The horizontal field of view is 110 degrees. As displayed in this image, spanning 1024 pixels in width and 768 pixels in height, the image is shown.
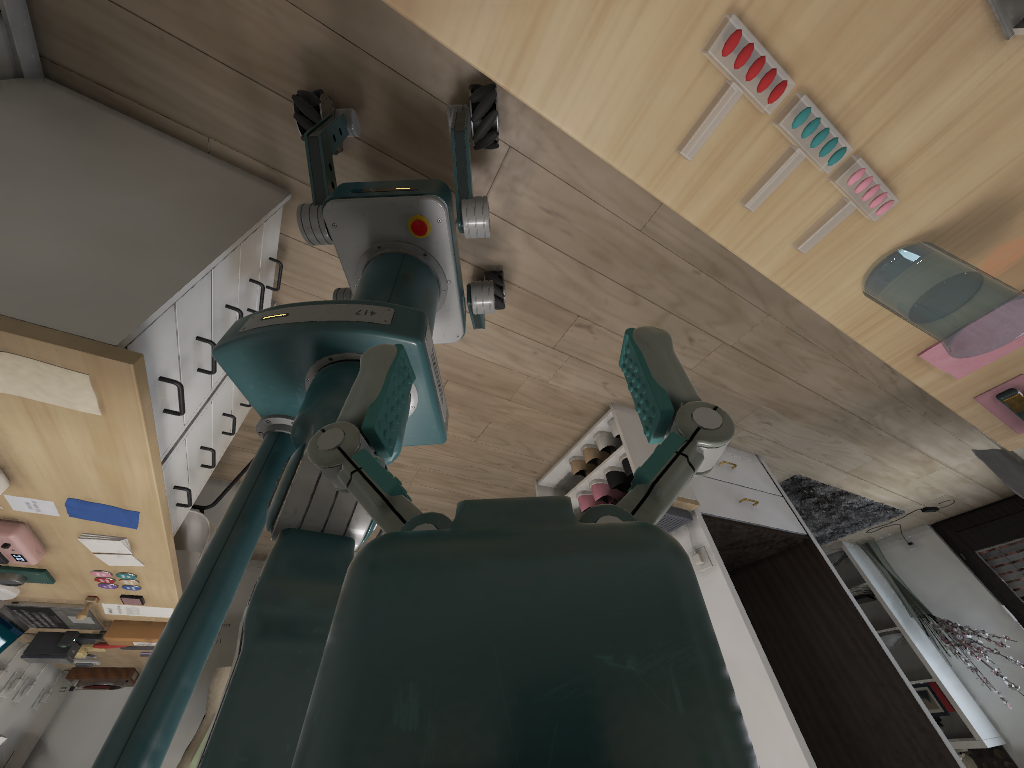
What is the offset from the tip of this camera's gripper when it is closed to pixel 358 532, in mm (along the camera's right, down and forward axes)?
(-173, 177, 283)

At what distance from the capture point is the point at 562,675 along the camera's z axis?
0.045m

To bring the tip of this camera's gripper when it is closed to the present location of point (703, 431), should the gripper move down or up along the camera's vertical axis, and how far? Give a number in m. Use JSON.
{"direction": "down", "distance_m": 0.022}

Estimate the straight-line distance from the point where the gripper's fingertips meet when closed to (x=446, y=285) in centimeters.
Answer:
77.6

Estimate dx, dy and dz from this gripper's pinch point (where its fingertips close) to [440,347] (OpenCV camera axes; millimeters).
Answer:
(-312, -148, 1442)

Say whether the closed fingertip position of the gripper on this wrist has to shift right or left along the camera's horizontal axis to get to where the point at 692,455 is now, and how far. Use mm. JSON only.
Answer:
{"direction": "right", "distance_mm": 40}

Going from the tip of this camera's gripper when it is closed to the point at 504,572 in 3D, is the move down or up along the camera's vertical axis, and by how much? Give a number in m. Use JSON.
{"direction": "down", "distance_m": 0.039}

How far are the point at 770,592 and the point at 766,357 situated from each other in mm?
1388

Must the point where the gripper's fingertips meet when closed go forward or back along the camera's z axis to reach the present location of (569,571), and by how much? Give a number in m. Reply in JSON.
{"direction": "back", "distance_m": 0.066}

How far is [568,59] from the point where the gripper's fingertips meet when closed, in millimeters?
379

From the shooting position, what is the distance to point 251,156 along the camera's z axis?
103.1cm

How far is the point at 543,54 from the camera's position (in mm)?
341

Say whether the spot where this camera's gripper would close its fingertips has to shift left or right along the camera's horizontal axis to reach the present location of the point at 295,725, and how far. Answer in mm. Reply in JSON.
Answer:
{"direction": "left", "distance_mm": 167}

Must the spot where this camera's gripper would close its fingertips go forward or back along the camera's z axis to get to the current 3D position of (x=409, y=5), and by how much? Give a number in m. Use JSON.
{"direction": "forward", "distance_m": 0.193}

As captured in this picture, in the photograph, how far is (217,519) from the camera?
2029mm

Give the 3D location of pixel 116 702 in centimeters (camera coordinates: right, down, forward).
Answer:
(-245.4, 197.6, 222.6)

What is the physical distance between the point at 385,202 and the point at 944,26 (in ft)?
2.515

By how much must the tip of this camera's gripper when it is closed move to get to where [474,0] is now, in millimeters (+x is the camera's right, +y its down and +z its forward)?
(-34, -324, 194)

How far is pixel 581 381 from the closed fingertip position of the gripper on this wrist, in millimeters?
1682

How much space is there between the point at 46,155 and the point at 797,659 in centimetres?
330.0
